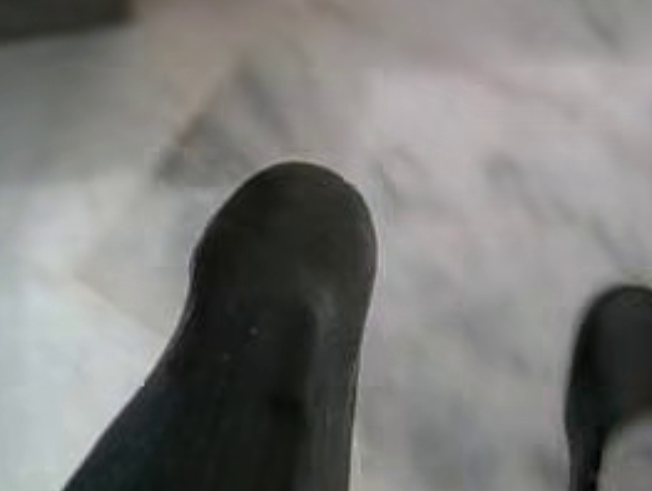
### Say the depth of point column 541, row 290. Answer in a sentence.
The distance from the camera to point column 541, row 290 is 0.642 metres.

### Is point column 339, row 26 more distant from the camera than 1 metre? Return a boolean.
False

### Tell me how far into the scene point column 476, row 28 sits, measured from the camera. Answer in a sentence.
Point column 476, row 28 is at a depth of 0.651 metres.

